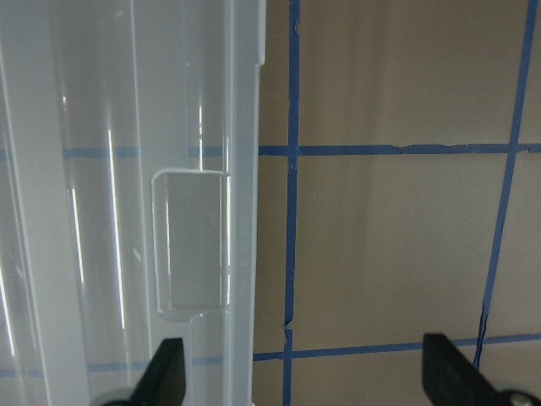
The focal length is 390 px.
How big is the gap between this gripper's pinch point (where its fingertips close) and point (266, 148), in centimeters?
25.9

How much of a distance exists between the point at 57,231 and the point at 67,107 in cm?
12.2

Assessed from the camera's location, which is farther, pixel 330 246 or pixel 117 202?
pixel 330 246

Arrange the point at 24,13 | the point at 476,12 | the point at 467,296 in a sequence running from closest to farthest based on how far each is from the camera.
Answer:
the point at 24,13 → the point at 476,12 → the point at 467,296

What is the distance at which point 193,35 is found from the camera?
1.169 ft

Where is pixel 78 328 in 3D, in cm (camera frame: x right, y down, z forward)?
(-20.9, 13.5, 42.3)

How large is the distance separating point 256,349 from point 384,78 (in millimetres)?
327

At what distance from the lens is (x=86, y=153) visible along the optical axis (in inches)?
14.73

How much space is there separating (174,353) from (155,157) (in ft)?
0.913

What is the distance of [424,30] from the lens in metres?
0.378

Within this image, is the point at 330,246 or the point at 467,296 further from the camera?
the point at 467,296

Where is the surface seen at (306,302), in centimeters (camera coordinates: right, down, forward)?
(3.9, 11.3, 44.6)

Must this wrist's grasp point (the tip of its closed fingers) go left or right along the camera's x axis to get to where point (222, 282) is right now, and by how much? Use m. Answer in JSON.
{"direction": "left", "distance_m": 0.066}

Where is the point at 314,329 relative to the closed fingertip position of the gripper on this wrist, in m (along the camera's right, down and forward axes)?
(0.037, 0.089, 0.297)

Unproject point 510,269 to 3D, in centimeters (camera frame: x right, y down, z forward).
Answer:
(28.2, 7.9, 46.4)

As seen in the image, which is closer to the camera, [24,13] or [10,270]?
[24,13]

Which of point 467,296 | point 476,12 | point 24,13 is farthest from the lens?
point 467,296

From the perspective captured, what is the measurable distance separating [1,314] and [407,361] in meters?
0.463

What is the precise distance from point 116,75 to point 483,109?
1.197 ft

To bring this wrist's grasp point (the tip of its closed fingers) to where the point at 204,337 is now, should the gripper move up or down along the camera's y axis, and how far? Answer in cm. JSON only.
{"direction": "down", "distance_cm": 9.5}

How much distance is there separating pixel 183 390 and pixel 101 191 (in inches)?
11.35

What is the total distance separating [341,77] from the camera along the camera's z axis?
38.2 cm

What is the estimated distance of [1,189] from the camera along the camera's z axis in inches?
14.73

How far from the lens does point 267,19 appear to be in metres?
0.360

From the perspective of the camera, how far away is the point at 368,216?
0.425 m

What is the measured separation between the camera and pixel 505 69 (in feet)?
1.302

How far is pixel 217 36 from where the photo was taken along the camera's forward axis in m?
0.359
